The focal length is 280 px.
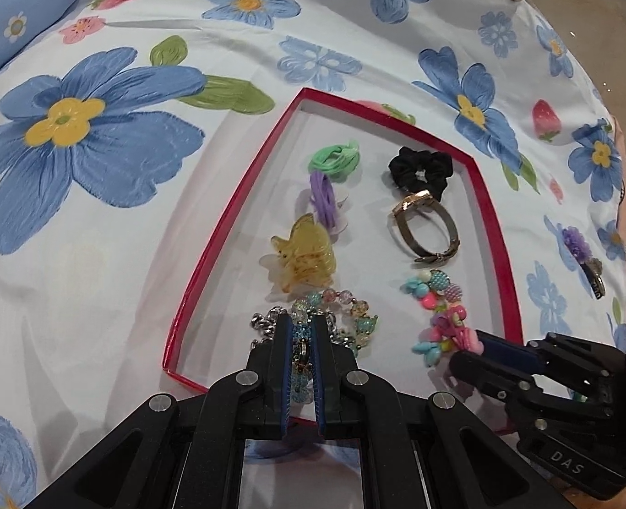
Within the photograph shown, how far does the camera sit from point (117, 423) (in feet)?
0.28

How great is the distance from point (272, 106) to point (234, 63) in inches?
3.48

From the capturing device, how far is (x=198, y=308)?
5.24 inches

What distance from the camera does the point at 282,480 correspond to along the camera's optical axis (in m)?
0.09

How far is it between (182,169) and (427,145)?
0.839 ft

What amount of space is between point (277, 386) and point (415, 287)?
13.4 centimetres

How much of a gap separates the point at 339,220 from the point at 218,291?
0.321 feet

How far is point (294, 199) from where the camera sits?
19.8cm

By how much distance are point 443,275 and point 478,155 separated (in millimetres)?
269

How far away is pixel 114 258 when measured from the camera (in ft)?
0.42

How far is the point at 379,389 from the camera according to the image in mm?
74

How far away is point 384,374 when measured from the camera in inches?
5.81

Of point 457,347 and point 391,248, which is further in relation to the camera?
point 391,248

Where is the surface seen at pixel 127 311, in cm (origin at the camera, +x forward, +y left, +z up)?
(12.1, 9.5, -3.0)

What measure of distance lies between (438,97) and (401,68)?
78mm

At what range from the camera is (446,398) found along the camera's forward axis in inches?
2.62

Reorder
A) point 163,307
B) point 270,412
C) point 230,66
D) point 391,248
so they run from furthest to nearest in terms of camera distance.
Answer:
point 230,66
point 391,248
point 163,307
point 270,412

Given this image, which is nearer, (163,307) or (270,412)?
(270,412)

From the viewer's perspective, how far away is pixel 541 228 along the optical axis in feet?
1.06

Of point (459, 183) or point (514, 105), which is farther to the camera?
point (514, 105)

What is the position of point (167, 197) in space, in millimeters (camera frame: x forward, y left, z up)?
(163, 94, 37)

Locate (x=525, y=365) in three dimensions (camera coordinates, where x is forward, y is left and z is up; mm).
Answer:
(125, -129, -67)

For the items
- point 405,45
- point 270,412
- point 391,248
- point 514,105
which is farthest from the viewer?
point 514,105
